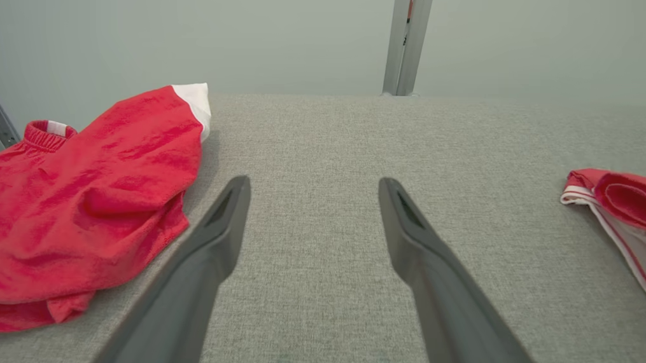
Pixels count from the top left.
what depth is the point at <18, 92> at
Reply in plain English.
About 702 mm from the camera.
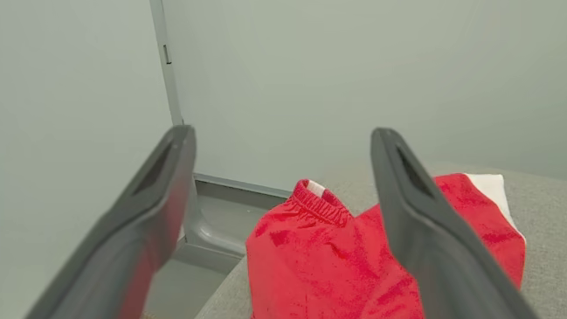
what depth is the point at <162, 232> at
Reply in plain English.
About 83 mm from the camera.
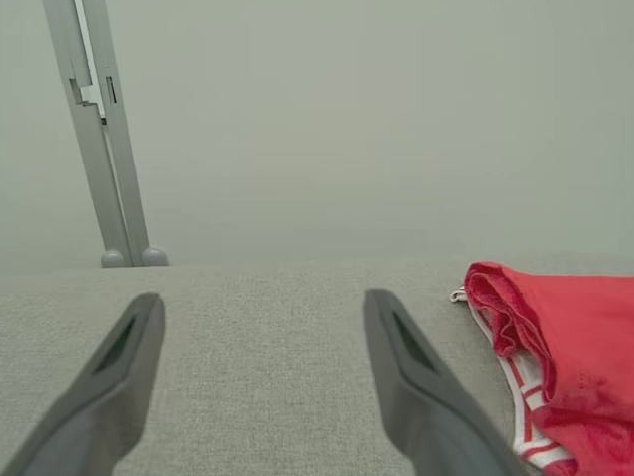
what depth is the point at <527, 109> at
Reply in plain English.
About 741 mm from the camera.
